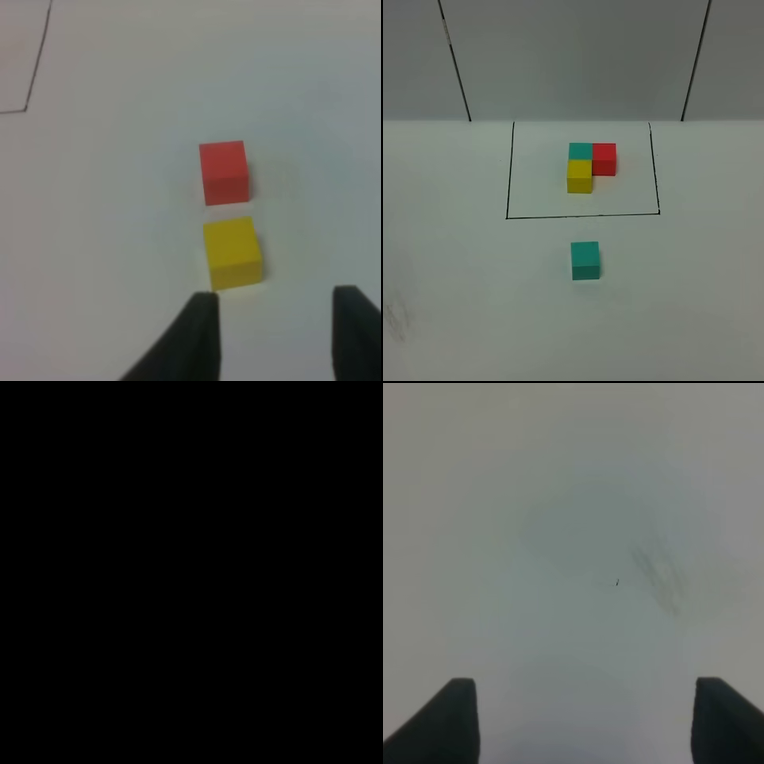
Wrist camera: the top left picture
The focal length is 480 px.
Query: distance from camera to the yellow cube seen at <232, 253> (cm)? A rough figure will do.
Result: About 37 cm
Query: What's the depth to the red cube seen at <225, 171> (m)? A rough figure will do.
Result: About 0.42 m
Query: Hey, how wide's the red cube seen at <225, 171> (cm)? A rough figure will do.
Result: About 4 cm
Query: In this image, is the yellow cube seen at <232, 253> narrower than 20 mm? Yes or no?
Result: No
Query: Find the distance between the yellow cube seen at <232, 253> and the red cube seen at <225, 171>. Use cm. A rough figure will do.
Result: About 8 cm
